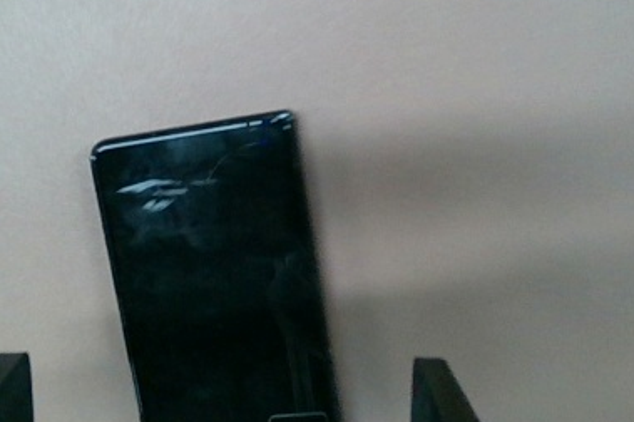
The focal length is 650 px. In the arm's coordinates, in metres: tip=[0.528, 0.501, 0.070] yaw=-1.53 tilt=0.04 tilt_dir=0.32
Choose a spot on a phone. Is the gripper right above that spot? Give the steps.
Phone: at (226, 320)
Spot straight below the gripper: (240, 289)
Gap right in the image ≈ -0.005 m
Gap up in the image ≈ -0.012 m
Image right, in the arm's axes = (cos(yaw), sin(yaw)) = (cos(-1.53), sin(-1.53)) = (0.041, -0.999)
Image up, in the arm's axes = (-sin(yaw), cos(yaw)) = (0.999, 0.041)
Move = gap right · image right + gap up · image up = -0.005 · (0.041, -0.999) + (-0.012) · (0.999, 0.041) = (-0.012, 0.005) m
Target = tip + move = (0.528, 0.501) + (-0.012, 0.005) = (0.516, 0.506) m
Length of the move = √((-0.012)² + 0.005²) = 0.013 m
Lined up (within 0.02 m)? 0.013 < 0.02, so yes
